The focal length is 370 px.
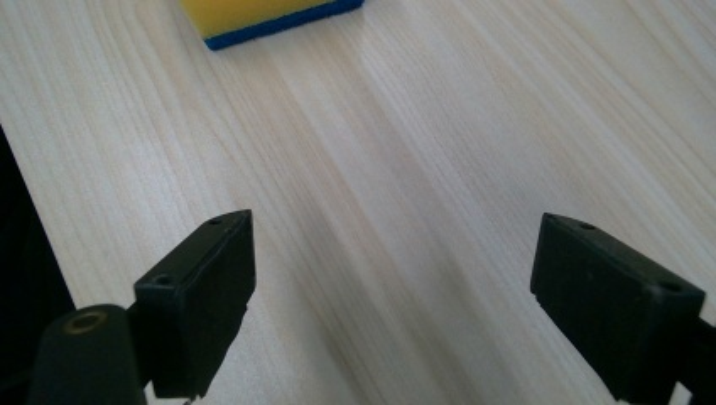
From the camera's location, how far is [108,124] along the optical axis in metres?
0.15

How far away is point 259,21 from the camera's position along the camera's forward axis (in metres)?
0.15

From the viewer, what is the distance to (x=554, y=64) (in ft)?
0.50

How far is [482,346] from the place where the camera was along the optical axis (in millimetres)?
130

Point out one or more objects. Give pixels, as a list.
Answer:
- sponge (271,16)

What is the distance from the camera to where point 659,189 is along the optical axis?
143 mm

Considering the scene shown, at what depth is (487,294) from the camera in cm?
13.4

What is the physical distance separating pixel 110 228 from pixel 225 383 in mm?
73

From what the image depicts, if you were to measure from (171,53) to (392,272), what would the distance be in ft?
0.43

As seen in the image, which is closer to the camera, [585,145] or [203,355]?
[203,355]

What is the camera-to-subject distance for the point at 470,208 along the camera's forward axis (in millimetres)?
141

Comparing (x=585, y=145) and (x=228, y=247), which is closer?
(x=228, y=247)

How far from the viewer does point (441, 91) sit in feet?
0.49

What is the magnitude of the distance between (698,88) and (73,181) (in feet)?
0.84

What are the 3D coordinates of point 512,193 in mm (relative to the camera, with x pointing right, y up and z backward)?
(60, 3, -142)

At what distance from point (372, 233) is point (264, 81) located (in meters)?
0.08

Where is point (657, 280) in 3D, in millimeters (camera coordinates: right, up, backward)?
(52, -14, -63)

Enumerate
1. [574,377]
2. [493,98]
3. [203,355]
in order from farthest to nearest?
[493,98] → [574,377] → [203,355]
